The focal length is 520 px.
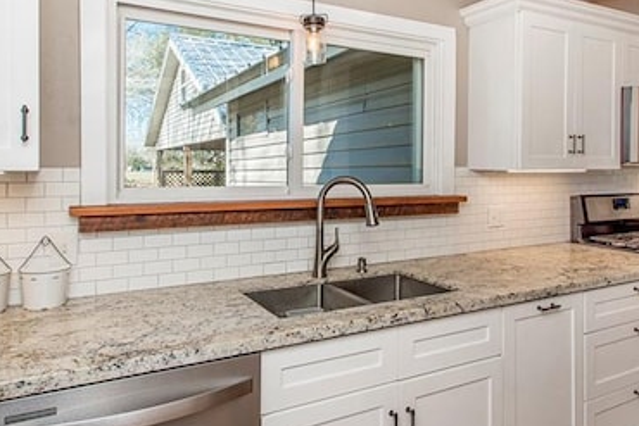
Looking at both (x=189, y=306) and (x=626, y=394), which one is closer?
(x=189, y=306)

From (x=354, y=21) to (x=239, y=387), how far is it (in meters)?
1.66

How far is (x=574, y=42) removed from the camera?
2.58 metres

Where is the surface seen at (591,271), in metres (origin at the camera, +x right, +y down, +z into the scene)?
(1.19, 0.25, 2.30)

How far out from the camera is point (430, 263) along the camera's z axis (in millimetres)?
2504

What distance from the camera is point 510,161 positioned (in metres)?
2.51

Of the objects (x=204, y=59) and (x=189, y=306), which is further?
(x=204, y=59)

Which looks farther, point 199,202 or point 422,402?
point 199,202

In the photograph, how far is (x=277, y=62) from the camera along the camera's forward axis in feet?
7.57

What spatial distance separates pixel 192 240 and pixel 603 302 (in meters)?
1.73

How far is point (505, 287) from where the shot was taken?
2.04 meters

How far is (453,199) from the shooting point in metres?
2.59

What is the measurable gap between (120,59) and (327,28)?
2.98 feet

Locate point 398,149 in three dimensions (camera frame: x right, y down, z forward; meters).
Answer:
(0.40, -0.33, 2.65)

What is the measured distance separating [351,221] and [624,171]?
2111mm

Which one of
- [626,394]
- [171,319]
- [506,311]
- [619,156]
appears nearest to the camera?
[171,319]

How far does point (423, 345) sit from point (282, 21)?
1.45 meters

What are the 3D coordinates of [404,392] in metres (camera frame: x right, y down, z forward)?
(0.28, 0.58, 1.74)

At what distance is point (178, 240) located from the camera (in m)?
2.04

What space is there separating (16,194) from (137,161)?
44 cm

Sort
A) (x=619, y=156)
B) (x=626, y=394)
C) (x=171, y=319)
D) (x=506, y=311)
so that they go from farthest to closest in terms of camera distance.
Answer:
(x=619, y=156) → (x=626, y=394) → (x=506, y=311) → (x=171, y=319)

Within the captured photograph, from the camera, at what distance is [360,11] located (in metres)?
2.34

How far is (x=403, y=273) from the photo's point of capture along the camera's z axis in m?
2.30
